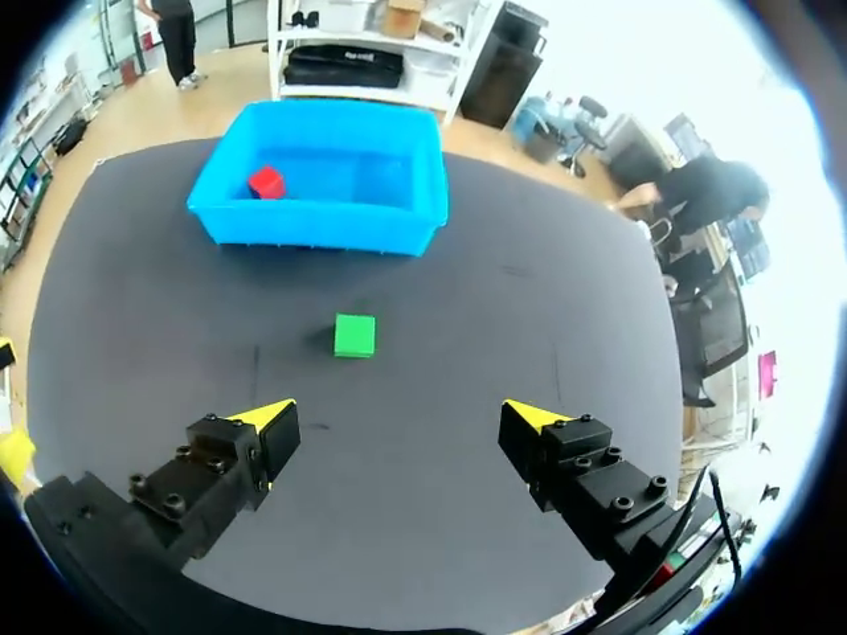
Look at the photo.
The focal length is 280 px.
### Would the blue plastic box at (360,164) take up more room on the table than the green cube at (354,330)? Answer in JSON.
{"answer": "yes"}

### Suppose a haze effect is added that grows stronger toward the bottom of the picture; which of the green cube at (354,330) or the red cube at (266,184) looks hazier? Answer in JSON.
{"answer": "the green cube"}

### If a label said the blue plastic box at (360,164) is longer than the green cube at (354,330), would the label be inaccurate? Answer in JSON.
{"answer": "no"}

